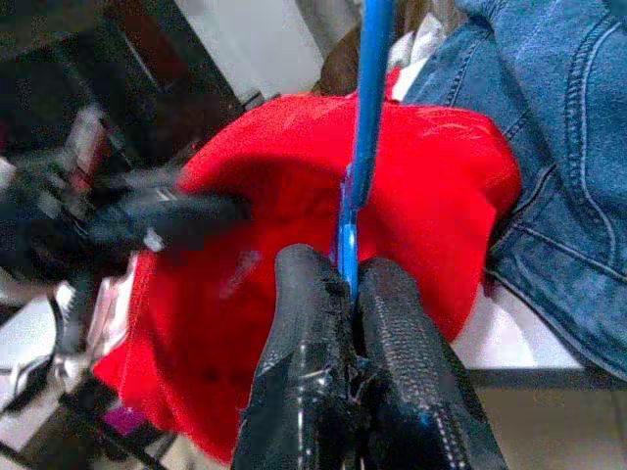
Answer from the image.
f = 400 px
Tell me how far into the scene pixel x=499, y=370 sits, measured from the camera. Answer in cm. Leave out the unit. 19.6
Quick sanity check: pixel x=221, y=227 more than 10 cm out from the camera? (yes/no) yes
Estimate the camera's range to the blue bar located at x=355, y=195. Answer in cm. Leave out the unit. 8.3
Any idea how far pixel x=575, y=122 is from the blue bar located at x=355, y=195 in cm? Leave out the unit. 17.3
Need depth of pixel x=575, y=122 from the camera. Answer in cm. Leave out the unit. 19.5
